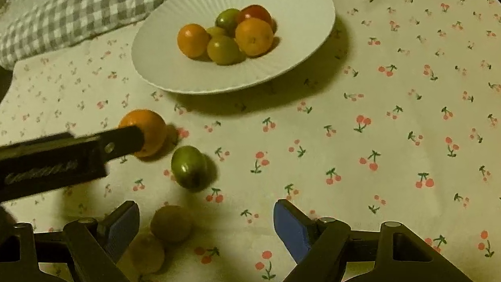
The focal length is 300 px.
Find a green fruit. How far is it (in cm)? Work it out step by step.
Location: (189, 168)
Edge pixels: (189, 146), (189, 189)
Size in pixels = 189 - 146 = 43 px
Real size ≈ 3.2 cm
Depth = focal length × real size / size in pixels = 300 × 3.2 / 43 = 22.3 cm
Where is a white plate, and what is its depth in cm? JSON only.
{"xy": [301, 7], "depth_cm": 27.8}
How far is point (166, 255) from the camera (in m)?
0.19
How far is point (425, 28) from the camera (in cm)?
24.0
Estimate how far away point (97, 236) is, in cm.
9.0
